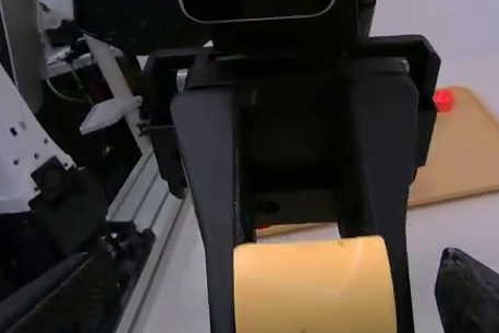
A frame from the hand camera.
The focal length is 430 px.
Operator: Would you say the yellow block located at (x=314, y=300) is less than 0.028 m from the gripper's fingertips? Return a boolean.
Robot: true
